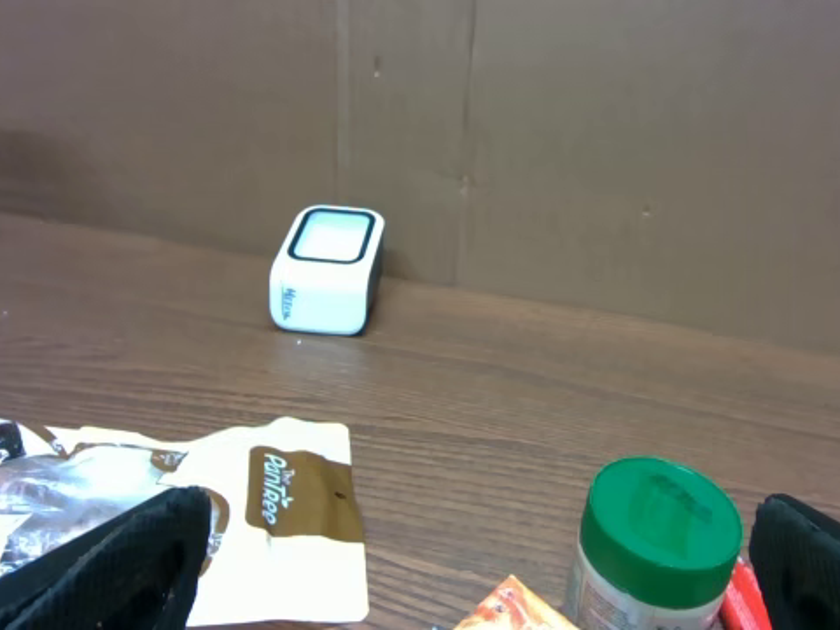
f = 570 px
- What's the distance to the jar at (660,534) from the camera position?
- Close to 236 millimetres.
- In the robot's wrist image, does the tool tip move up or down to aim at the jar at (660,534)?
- It's down.
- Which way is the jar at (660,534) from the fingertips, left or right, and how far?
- I'd say 73 millimetres right.
